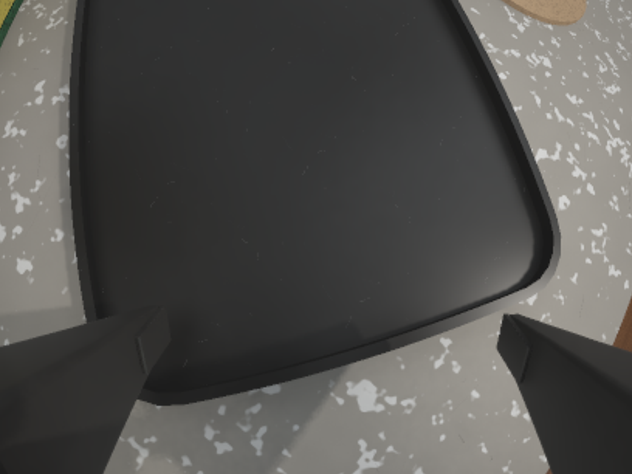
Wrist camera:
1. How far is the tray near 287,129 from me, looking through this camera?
15.5 cm
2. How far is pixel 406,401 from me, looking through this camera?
14.1 cm
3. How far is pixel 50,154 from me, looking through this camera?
14.3 cm
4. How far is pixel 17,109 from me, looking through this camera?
14.5 cm
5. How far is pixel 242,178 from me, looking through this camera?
14.8 cm
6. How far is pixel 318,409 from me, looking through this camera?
13.6 cm
